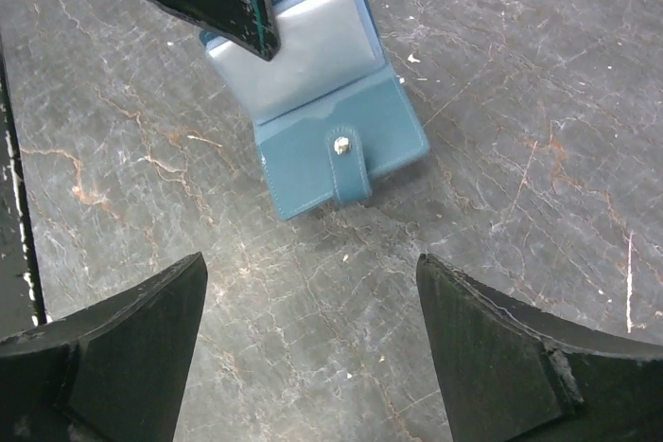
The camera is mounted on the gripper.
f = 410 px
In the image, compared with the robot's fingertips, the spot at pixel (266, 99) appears higher.
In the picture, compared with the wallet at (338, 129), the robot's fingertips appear lower.
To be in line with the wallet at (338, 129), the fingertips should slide 1.6 centimetres to the right.
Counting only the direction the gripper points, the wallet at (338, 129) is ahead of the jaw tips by 11.9 centimetres.
